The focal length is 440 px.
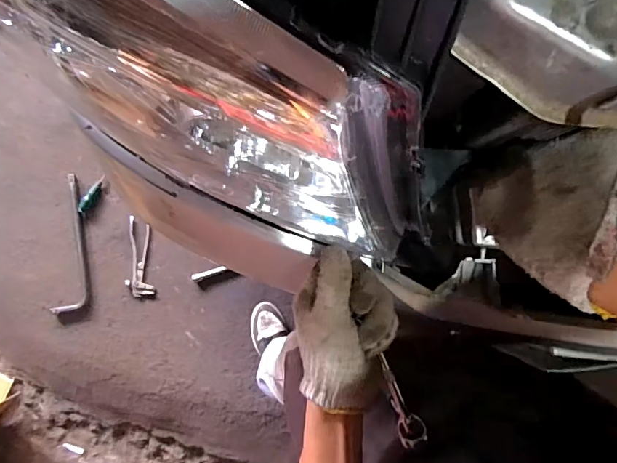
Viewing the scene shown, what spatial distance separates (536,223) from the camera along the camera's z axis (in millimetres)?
261

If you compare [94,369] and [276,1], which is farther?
[94,369]

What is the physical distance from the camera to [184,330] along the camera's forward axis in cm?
132.8

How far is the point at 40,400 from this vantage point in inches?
55.31

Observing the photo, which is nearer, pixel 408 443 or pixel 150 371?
pixel 408 443

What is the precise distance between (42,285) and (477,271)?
1.322 metres

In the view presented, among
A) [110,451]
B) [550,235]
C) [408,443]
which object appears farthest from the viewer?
[110,451]

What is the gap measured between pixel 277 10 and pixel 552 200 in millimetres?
180

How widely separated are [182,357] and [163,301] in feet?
0.604

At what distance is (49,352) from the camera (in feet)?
4.461

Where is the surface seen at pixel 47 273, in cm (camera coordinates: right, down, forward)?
(-82.8, 13.3, 130.7)

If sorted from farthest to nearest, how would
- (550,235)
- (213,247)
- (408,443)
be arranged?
(213,247), (408,443), (550,235)

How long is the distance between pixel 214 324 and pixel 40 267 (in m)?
0.580

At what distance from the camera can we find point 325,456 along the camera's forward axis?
0.360m

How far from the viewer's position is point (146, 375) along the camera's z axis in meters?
1.322

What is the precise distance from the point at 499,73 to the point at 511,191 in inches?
3.23

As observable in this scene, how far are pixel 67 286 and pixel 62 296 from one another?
1.49 inches

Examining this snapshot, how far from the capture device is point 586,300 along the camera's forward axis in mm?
252

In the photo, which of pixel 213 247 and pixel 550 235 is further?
pixel 213 247

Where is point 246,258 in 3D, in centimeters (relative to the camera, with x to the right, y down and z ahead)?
(-19.3, 8.0, 130.0)

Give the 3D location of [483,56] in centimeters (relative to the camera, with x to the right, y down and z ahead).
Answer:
(8.1, -8.3, 21.5)

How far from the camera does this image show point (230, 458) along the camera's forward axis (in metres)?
1.371

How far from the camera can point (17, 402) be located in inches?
54.20
